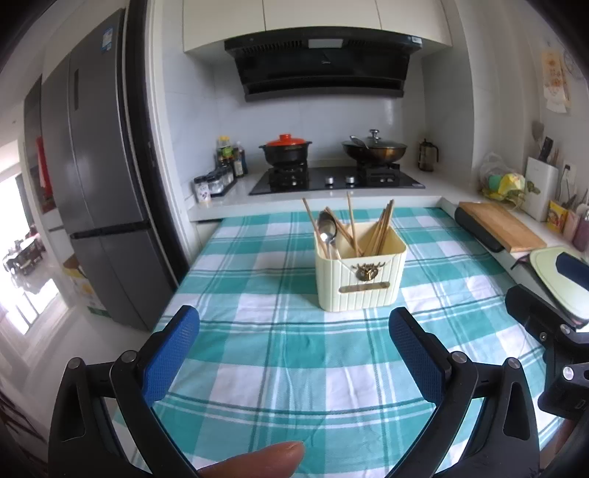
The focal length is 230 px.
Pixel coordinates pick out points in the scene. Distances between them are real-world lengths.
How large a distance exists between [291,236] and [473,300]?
541 mm

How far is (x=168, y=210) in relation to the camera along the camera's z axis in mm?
782

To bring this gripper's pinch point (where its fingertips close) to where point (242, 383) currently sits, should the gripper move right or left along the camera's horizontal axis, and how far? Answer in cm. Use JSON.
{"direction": "left", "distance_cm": 8.0}

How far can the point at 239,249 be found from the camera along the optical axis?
66.5cm

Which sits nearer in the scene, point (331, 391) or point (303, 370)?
point (331, 391)

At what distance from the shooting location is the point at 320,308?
1.432 feet

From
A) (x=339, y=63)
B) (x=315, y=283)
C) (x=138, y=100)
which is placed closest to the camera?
(x=315, y=283)

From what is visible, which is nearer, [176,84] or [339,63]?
[176,84]

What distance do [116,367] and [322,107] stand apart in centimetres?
137.6

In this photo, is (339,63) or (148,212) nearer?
(148,212)

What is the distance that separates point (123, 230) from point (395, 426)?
1.184 m

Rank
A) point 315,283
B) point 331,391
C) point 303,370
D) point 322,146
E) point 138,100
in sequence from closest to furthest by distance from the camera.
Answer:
1. point 331,391
2. point 303,370
3. point 315,283
4. point 138,100
5. point 322,146

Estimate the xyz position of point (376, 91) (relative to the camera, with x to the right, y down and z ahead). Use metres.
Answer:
(0.457, -0.832, 0.977)

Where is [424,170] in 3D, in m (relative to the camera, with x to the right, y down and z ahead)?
(0.775, -0.428, 1.128)

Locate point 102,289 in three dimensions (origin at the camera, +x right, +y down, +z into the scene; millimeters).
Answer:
(-1285, 313, 1114)

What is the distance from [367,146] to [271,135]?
0.619m

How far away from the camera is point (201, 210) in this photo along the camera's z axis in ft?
2.813

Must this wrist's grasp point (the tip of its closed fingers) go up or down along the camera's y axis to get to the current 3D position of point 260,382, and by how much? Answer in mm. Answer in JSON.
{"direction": "down", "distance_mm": 182}

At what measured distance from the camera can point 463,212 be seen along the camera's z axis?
2.016 feet

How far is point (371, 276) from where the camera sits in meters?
0.376

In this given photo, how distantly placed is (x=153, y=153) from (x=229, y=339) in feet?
2.288

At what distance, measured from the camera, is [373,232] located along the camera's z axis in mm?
467

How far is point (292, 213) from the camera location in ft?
2.708

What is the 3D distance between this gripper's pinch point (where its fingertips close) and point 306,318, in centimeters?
30.8

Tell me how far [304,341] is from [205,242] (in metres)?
0.721

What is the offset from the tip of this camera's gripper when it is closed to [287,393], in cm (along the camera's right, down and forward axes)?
(-0.7, 18.9, 15.6)

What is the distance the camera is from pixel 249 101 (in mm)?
1057
